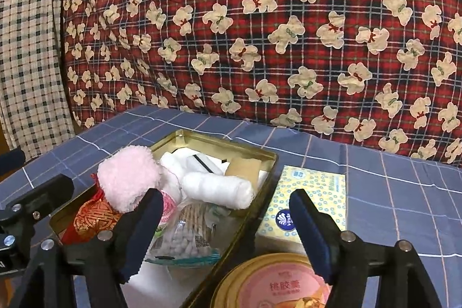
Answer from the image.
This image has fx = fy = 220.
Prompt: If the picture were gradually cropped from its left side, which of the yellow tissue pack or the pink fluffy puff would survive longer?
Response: the yellow tissue pack

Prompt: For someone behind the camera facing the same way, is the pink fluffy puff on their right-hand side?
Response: no

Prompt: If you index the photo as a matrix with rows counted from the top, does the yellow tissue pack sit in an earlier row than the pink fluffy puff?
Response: no

